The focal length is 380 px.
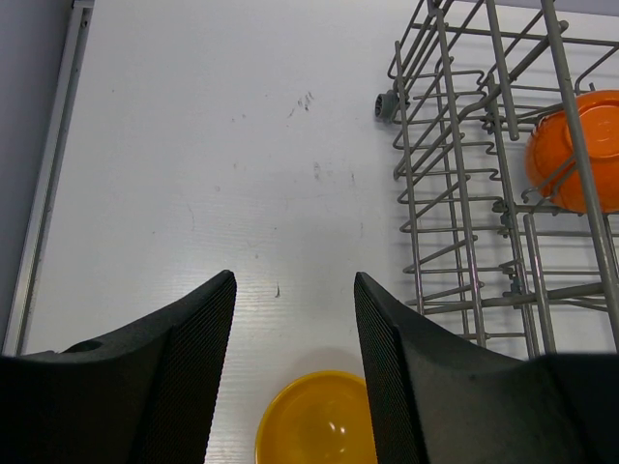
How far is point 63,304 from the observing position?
0.339 m

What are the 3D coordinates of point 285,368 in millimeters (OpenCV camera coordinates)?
(-20, 123, 345)

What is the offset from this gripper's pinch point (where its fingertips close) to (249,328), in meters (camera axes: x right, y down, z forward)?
(-0.049, 0.069, 0.201)

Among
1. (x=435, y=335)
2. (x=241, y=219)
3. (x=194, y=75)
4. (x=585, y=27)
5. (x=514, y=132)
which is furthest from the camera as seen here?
(x=585, y=27)

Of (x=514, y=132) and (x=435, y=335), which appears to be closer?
(x=435, y=335)

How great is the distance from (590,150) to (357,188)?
205mm

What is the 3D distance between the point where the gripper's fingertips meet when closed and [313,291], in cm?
22.0

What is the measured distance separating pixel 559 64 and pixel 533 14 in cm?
42.5

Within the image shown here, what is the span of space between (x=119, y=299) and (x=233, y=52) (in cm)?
29.2

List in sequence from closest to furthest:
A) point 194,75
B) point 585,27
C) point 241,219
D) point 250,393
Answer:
point 250,393 → point 241,219 → point 194,75 → point 585,27

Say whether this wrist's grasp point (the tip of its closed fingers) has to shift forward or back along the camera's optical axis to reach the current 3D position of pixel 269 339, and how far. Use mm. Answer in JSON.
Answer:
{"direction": "forward", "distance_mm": 200}

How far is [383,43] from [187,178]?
0.926 feet

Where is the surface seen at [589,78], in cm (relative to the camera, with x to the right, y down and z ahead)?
(34.9, -19.3, 46.4)

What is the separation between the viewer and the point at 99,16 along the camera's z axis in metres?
0.422

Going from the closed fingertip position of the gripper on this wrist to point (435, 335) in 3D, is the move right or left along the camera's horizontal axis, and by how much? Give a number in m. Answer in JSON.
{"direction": "right", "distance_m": 0.035}

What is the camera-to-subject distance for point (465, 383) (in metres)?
0.046

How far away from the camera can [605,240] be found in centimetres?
14.8

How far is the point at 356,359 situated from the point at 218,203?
20.2cm

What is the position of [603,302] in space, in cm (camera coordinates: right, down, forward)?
(29.7, 6.8, 37.6)

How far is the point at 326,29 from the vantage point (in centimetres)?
44.9

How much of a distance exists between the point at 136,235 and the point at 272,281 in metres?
0.137

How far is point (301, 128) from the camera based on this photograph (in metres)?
0.411

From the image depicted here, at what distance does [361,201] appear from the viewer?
39.6 centimetres

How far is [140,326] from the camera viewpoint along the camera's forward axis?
0.090 m

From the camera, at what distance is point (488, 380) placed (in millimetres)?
44

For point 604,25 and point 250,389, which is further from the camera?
point 604,25

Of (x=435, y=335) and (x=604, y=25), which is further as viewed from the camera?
(x=604, y=25)
